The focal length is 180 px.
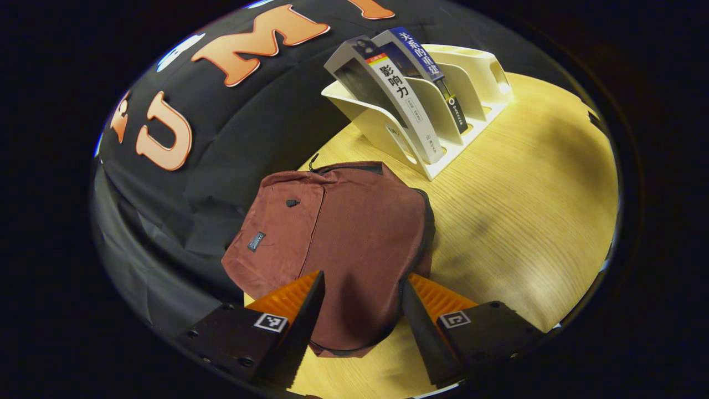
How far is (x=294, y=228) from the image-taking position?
0.297 metres

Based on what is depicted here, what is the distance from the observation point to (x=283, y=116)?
459mm

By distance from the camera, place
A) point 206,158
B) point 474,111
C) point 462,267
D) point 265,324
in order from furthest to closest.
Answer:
point 206,158, point 474,111, point 462,267, point 265,324

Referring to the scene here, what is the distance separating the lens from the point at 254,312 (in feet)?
0.207

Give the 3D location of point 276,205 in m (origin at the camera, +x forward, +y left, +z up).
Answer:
(0.358, 0.166, -0.004)

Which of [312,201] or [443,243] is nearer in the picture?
[443,243]

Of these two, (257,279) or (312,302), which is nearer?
(312,302)

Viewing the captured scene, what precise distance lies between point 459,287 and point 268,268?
0.299 metres

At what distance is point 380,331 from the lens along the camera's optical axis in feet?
0.410

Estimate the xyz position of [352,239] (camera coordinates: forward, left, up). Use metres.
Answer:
(0.212, 0.000, -0.049)

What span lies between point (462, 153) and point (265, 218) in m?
0.410

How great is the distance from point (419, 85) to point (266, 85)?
1.453ft

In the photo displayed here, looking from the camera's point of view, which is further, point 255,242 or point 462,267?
point 255,242

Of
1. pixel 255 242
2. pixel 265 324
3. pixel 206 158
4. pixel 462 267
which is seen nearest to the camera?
pixel 265 324

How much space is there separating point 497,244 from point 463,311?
13.5cm

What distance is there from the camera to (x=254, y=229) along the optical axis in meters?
0.352

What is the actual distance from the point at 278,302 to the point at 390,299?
0.100 metres

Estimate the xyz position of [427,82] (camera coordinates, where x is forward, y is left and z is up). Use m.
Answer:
(0.156, -0.094, 0.171)

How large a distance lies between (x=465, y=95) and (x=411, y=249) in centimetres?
27.9

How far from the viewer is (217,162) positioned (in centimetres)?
44.7

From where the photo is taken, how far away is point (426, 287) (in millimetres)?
106

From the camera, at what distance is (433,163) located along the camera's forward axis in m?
0.244

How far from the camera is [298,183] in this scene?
34.8 cm
